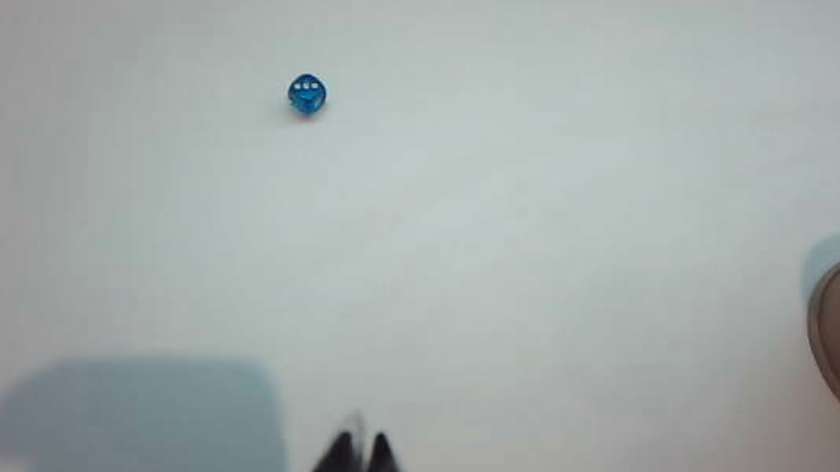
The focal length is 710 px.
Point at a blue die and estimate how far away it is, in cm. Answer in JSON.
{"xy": [307, 95], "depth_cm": 28.0}
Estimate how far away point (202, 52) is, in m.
0.298
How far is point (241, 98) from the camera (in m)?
0.290
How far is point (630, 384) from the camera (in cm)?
25.3
